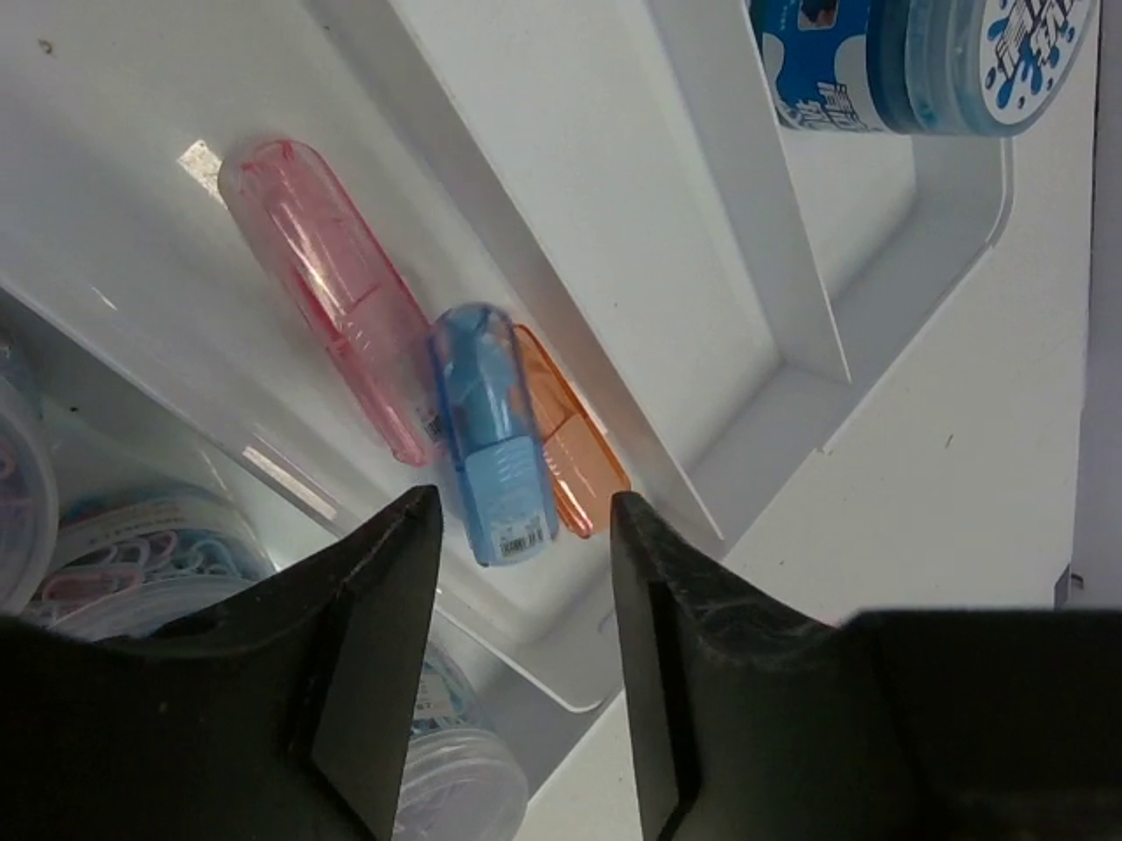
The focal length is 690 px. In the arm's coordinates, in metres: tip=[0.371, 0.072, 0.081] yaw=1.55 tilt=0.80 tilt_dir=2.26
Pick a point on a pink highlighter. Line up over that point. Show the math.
Pink highlighter: at (293, 211)
Spot straight below the gripper: (422, 438)
Error right in the image ≈ -0.023 m
Error up in the image ≈ 0.060 m
Image right, in the arm's axes = (cos(yaw), sin(yaw)) = (cos(1.55), sin(1.55)) = (0.021, 1.000)
Image up, in the arm's axes = (-sin(yaw), cos(yaw)) = (-1.000, 0.021)
Move = error right × image right + error up × image up = -0.023 × (0.021, 1.000) + 0.060 × (-1.000, 0.021) = (-0.060, -0.022) m
Target = tip + move = (0.371, 0.072) + (-0.060, -0.022) = (0.311, 0.050) m
Length of the move = √((-0.060)² + (-0.022)²) = 0.064 m
Lined up already (within 0.02 m)? 0.064 ≥ 0.02, so no
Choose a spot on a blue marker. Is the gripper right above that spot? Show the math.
Blue marker: at (477, 358)
Spot straight below the gripper: (422, 438)
Error right in the image ≈ 0.014 m
Error up in the image ≈ 0.021 m
Image right, in the arm's axes = (cos(yaw), sin(yaw)) = (cos(1.55), sin(1.55)) = (0.021, 1.000)
Image up, in the arm's axes = (-sin(yaw), cos(yaw)) = (-1.000, 0.021)
Move = error right × image right + error up × image up = 0.014 × (0.021, 1.000) + 0.021 × (-1.000, 0.021) = (-0.021, 0.014) m
Target = tip + move = (0.371, 0.072) + (-0.021, 0.014) = (0.350, 0.086) m
Length of the move = √((-0.021)² + 0.014²) = 0.025 m
Lined up (within 0.02 m)? 0.025 ≥ 0.02, so no
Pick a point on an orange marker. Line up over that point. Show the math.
Orange marker: at (586, 468)
Spot straight below the gripper: (422, 438)
Error right in the image ≈ 0.056 m
Error up in the image ≈ -0.024 m
Image right, in the arm's axes = (cos(yaw), sin(yaw)) = (cos(1.55), sin(1.55)) = (0.021, 1.000)
Image up, in the arm's axes = (-sin(yaw), cos(yaw)) = (-1.000, 0.021)
Move = error right × image right + error up × image up = 0.056 × (0.021, 1.000) + (-0.024) × (-1.000, 0.021) = (0.025, 0.055) m
Target = tip + move = (0.371, 0.072) + (0.025, 0.055) = (0.396, 0.127) m
Length of the move = √(0.025² + 0.055²) = 0.060 m
Lined up already (within 0.02 m)? 0.060 ≥ 0.02, so no
